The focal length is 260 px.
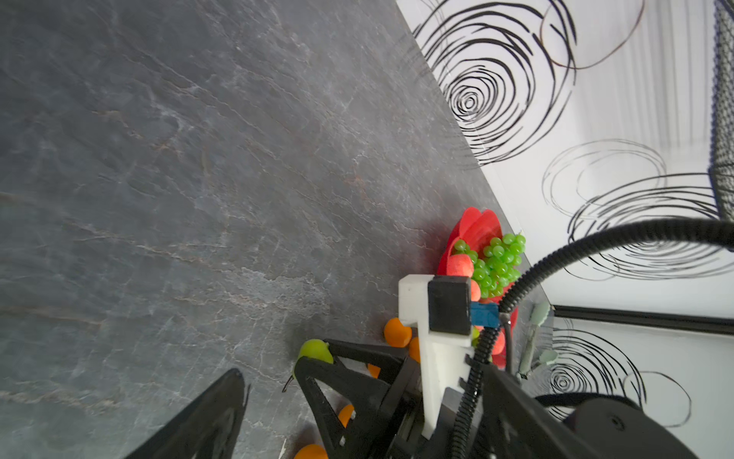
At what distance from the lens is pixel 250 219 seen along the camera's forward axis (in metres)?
0.22

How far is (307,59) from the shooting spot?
0.28 m

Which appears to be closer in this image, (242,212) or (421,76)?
(242,212)

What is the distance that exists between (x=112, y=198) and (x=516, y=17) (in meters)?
0.56

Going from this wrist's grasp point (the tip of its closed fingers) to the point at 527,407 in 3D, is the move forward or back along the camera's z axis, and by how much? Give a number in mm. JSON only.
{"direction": "back", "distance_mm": 24}

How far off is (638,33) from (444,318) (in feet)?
1.67

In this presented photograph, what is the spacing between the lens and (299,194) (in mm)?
257

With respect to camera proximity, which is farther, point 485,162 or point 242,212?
point 485,162

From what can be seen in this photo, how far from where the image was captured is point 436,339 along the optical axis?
16.2cm

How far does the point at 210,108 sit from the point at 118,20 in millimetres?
69

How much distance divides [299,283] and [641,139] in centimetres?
62.4

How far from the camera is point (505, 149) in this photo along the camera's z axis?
1.845 ft

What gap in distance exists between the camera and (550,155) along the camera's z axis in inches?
21.00

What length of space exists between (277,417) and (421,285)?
17.1cm

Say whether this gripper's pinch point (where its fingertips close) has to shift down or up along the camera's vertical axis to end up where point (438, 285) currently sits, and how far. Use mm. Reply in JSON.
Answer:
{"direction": "up", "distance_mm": 19}

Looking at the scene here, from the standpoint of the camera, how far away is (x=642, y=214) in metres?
0.55

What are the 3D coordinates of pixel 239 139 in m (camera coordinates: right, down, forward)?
(-0.108, -0.075, 0.223)

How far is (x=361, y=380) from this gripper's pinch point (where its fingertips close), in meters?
0.10

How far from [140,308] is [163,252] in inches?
1.42

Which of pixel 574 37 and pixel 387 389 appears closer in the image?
pixel 387 389

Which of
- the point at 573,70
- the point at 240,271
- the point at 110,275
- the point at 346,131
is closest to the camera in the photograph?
the point at 110,275

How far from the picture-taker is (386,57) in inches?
14.73

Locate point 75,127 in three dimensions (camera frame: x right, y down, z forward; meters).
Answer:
(-0.177, -0.060, 0.157)

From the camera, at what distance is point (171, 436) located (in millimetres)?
63

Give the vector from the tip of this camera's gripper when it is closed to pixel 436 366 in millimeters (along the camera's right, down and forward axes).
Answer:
(46, 30, 69)

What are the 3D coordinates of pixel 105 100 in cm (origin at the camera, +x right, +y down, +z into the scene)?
(-16.9, -8.1, 16.8)

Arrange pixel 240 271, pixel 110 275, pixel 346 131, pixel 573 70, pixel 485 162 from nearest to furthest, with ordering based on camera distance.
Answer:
pixel 110 275 < pixel 240 271 < pixel 346 131 < pixel 573 70 < pixel 485 162
